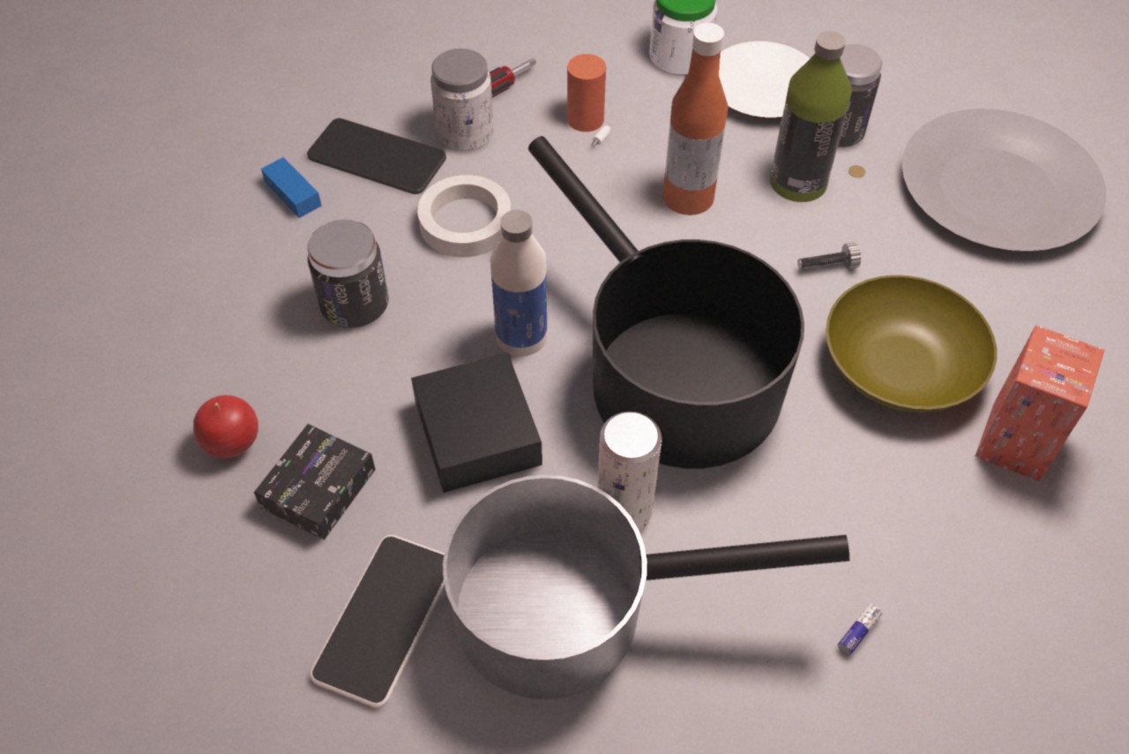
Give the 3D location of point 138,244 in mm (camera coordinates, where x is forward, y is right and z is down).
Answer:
(1305, -478, -149)

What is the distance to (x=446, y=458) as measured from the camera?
3.577 ft

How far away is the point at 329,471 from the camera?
1096 mm

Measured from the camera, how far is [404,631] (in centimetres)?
102.6

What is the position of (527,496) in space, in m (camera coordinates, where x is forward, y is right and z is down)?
(1.040, -0.033, 0.107)

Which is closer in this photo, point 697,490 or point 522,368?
point 697,490

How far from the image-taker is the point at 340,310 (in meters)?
1.205

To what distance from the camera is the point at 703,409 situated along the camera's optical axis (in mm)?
1045

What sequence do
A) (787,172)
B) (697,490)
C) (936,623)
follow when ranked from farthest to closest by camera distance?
(787,172)
(697,490)
(936,623)

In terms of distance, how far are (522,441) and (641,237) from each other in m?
0.329

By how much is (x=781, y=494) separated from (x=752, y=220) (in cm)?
36.0

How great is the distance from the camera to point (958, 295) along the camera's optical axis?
120.7cm

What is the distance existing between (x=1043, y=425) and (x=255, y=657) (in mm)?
741

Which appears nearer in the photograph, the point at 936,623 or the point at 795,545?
the point at 795,545

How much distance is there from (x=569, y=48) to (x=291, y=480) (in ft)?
2.354

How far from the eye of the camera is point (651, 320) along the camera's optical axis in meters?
1.237

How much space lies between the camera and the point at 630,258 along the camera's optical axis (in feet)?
3.743
